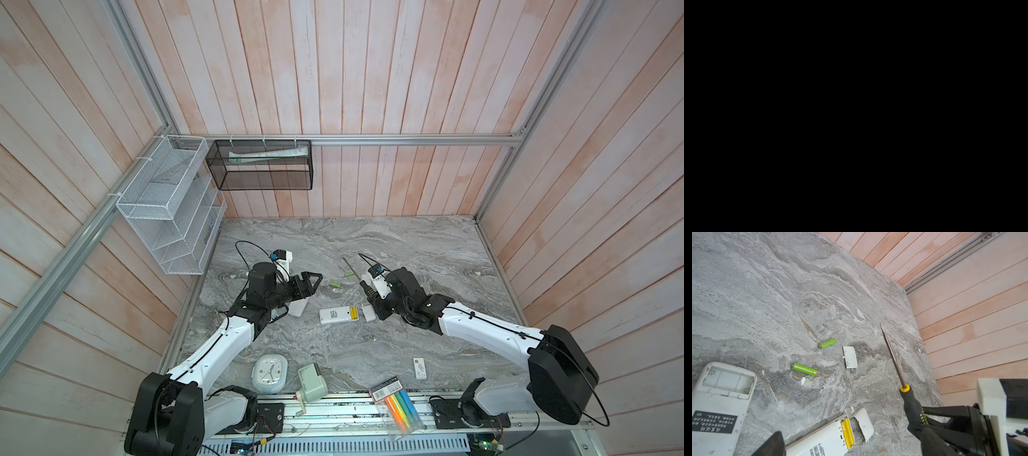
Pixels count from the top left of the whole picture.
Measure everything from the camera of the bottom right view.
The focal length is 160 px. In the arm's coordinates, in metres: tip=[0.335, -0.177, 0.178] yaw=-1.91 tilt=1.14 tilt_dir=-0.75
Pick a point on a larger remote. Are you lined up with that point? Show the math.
Larger remote: pixel (711, 410)
Where the gripper would land if it went straight down: (764, 443)
Gap right in the picture ≈ -0.065 m
Gap up in the picture ≈ 0.028 m
Picture right, in the arm's axes = (cos(yaw), sin(yaw)) = (cos(-1.91), sin(-1.91)) = (-0.333, -0.943)
Picture up, in the arm's axes = (-sin(yaw), cos(yaw)) = (0.943, -0.333)
Move = gap right × picture right + gap up × picture up = -0.065 × (-0.333, -0.943) + 0.028 × (0.943, -0.333) = (0.048, 0.052) m
Target = tip + move = (0.335, -0.177) + (0.048, 0.052) = (0.383, -0.125) m
Distance to move = √(0.048² + 0.052²) = 0.071 m
Lined up (within 0.02 m)? 0.071 ≥ 0.02, so no
